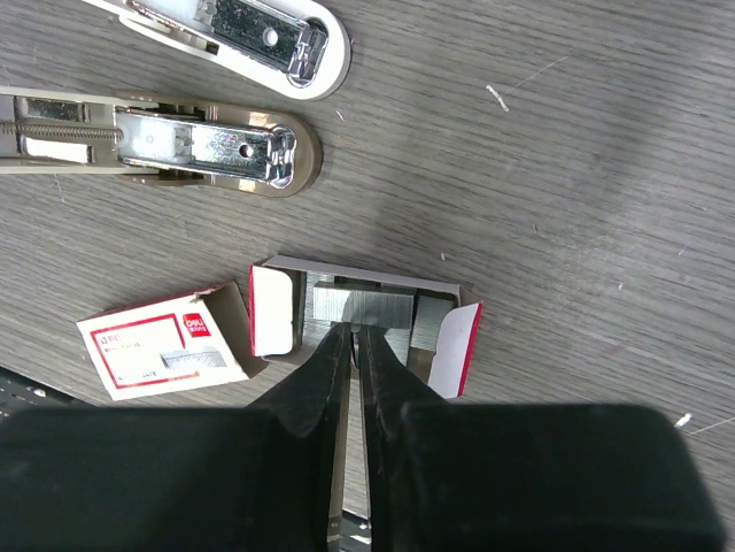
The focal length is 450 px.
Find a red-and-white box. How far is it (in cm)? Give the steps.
Location: (182, 342)
Edges: (160, 300), (182, 390)
Size in pixels = √((182 - 160)² + (390 - 300)²) = 93 px
Actual size ≈ 3.7 cm
Depth = focal length · actual size / size in pixels = 450 · 3.7 / 93 = 17.9 cm
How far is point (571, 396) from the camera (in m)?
0.158
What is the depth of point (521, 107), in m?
0.133
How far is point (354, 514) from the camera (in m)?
0.198
